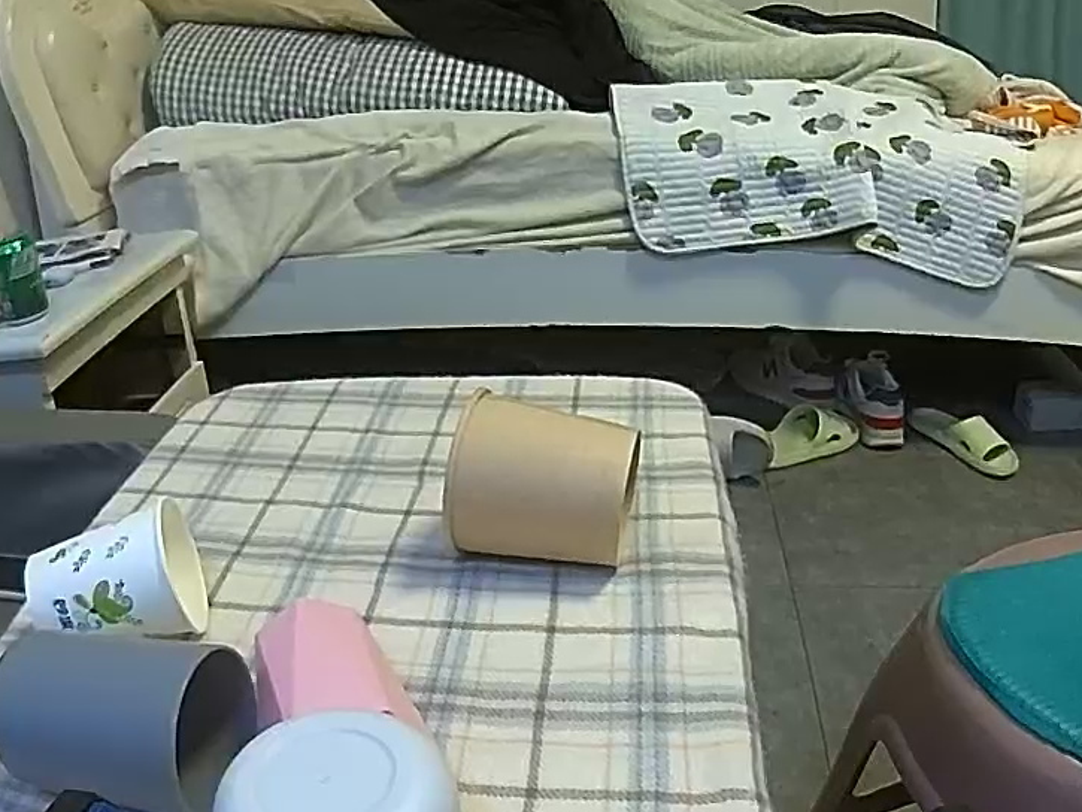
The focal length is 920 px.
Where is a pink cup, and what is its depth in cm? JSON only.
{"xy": [320, 663], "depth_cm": 33.9}
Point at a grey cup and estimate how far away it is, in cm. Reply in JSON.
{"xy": [115, 723], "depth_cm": 31.1}
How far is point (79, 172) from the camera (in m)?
1.391
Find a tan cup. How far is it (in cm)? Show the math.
Pixel: (543, 481)
Opposite edges: (446, 469), (632, 499)
Size in the image = √((632 − 446)² + (499 − 469)²) = 188 px
True size ≈ 9.1 cm
Depth = focal length × true size ÷ size in the image = 920 × 9.1 ÷ 188 = 44.5 cm
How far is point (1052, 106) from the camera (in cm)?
138.6
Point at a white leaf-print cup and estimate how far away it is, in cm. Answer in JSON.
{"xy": [115, 572], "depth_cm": 40.5}
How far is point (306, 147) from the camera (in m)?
1.386
